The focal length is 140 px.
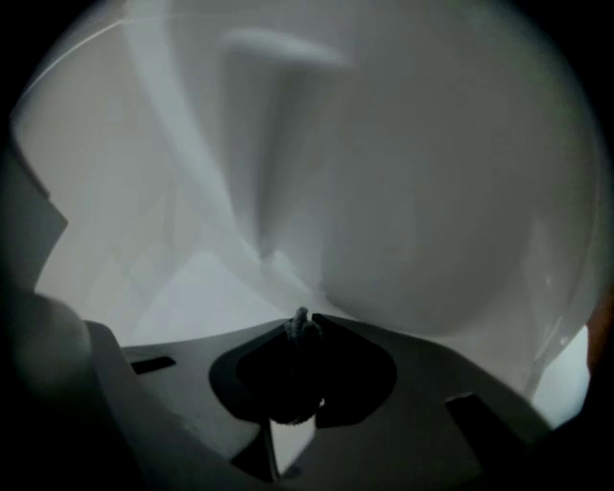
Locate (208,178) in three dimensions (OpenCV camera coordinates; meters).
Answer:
(-0.105, -0.070, 0.130)

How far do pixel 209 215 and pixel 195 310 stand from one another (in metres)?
0.09

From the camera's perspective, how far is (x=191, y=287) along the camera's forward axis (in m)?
0.11

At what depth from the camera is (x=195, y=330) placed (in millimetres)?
100

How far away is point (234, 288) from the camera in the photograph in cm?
12.1

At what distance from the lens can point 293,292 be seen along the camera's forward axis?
0.14 meters

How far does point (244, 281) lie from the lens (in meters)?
0.12

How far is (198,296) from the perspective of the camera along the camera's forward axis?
0.358 feet

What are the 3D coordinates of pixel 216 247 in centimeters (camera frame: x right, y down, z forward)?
(-8.4, 0.3, 12.2)

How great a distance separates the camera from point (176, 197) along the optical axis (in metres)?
0.11

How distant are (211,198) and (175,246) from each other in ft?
0.19

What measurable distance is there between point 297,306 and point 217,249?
0.306 feet

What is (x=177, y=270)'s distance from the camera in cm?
10.7

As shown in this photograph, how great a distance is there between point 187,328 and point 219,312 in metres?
0.04

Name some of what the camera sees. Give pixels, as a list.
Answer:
- dim white cabinet wall (433,192)
- dark bunched cloth (298,325)
